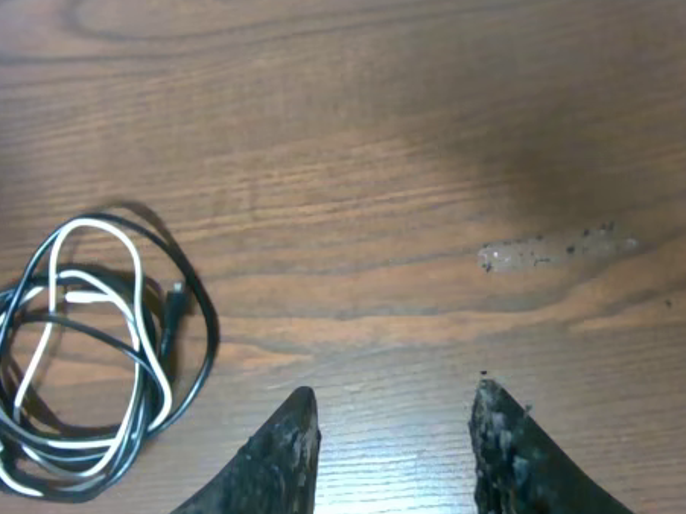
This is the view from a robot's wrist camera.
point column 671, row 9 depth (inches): 10
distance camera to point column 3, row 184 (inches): 13
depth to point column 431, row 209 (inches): 11
